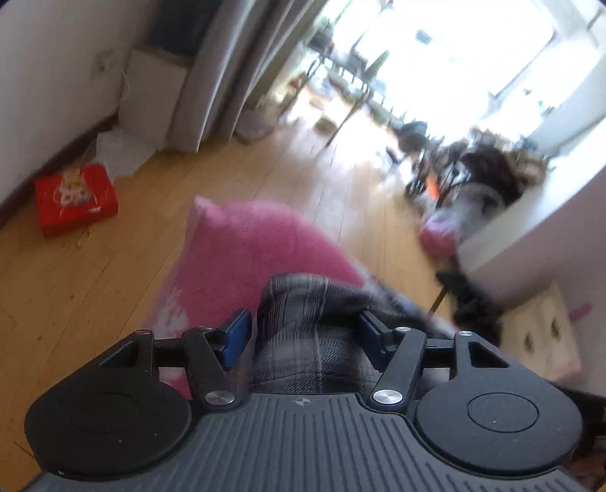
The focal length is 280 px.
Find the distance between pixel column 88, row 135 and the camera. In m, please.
About 0.679 metres
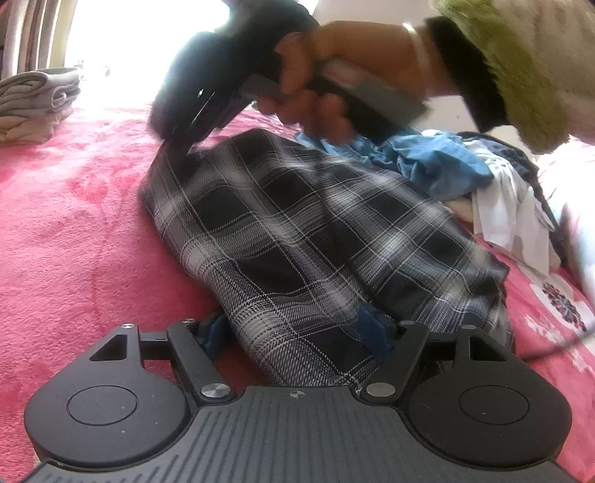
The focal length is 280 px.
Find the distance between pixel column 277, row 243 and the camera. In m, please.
About 0.163 metres
